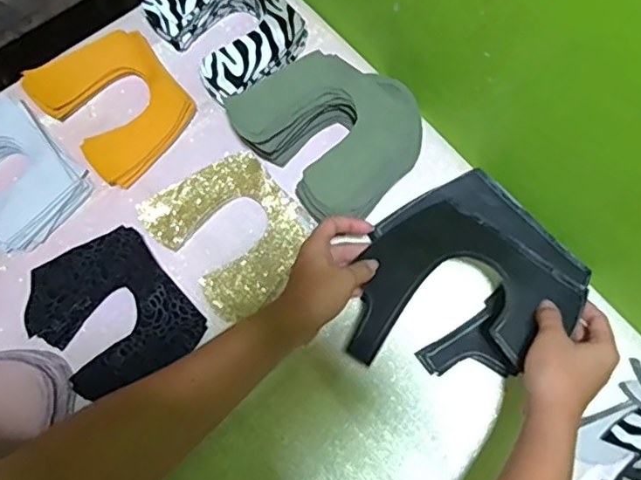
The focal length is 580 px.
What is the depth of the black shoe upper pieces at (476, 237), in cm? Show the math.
Opposite edges: (362, 292), (589, 291)
True size: about 21.3 cm
Size in the image = sqrt((589 - 362)^2 + (292 - 291)^2) = 227 px
Depth = focal length * true size / size in the image = 580 * 21.3 / 227 = 54.4 cm
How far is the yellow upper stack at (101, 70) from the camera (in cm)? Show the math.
Opposite edges: (26, 71), (130, 186)
True size: about 16.9 cm
Size in the image = sqrt((130 - 26)^2 + (186 - 71)^2) = 155 px
Depth = focal length * true size / size in the image = 580 * 16.9 / 155 = 63.2 cm
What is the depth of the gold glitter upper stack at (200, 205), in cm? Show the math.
Opposite edges: (176, 182), (273, 297)
True size: about 15.4 cm
Size in the image = sqrt((273 - 176)^2 + (297 - 182)^2) = 150 px
Depth = focal length * true size / size in the image = 580 * 15.4 / 150 = 59.5 cm
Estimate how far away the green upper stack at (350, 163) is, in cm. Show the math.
Opposite edges: (254, 84), (371, 211)
True size: about 17.9 cm
Size in the image = sqrt((371 - 254)^2 + (211 - 84)^2) = 173 px
Depth = focal length * true size / size in the image = 580 * 17.9 / 173 = 60.0 cm
